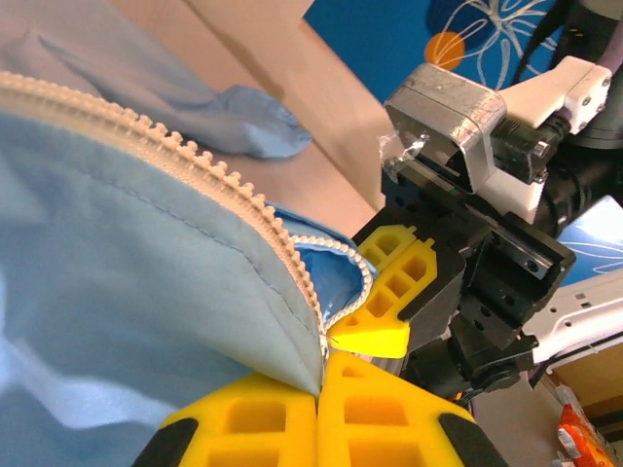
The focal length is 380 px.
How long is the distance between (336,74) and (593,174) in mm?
567

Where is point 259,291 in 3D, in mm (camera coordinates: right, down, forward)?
(-10, 11, 73)

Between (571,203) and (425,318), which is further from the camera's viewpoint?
(571,203)

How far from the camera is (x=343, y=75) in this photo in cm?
69.8

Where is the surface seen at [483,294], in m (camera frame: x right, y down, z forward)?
(0.087, 0.031, 0.193)

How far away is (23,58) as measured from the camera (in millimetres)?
327

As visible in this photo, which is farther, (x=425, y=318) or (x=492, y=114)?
(x=425, y=318)

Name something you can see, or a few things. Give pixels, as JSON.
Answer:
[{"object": "pale zipper teeth", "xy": [195, 156]}]

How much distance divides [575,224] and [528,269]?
0.59m

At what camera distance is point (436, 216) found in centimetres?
18.7

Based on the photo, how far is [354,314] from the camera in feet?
0.57

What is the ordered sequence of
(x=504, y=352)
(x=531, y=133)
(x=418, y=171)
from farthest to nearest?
1. (x=504, y=352)
2. (x=418, y=171)
3. (x=531, y=133)

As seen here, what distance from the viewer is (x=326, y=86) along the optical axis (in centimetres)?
71.6

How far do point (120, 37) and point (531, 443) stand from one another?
0.78 m

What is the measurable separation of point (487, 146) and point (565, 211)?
0.10m

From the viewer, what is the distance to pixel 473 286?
19.5 cm

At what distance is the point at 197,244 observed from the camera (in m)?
0.07

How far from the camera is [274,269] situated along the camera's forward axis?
7.5 cm
